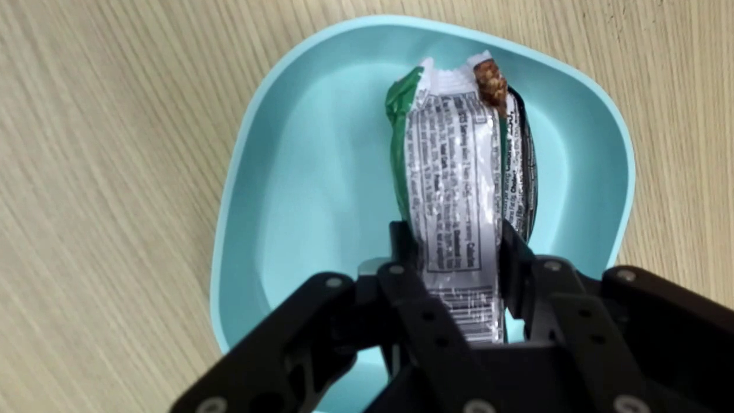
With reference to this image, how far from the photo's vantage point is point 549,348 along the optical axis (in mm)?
95

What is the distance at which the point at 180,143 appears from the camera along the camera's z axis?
0.616 feet

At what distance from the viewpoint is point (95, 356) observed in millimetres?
205

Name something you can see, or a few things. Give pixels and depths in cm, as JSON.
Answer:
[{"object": "turquoise dish", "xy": [322, 166], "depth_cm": 20.0}, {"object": "wrapped snack bar", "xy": [453, 195], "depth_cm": 13.9}]

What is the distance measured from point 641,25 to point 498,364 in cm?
20.0

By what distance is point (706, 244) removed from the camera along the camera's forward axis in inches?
9.91

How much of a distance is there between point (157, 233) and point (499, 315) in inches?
5.92

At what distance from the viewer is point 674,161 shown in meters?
0.233

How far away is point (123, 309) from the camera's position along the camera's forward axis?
20.2 cm

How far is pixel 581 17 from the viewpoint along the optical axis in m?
0.203

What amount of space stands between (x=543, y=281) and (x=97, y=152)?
0.591 feet

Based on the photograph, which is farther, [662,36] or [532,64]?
[662,36]

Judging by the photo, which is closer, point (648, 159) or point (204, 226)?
point (204, 226)

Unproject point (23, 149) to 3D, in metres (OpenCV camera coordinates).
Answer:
(-0.141, -0.023, 0.178)

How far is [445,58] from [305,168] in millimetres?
81

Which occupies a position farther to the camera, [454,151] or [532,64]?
[532,64]

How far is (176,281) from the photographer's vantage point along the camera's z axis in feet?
0.665

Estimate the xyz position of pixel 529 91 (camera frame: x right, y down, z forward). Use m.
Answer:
(0.078, -0.055, 0.205)
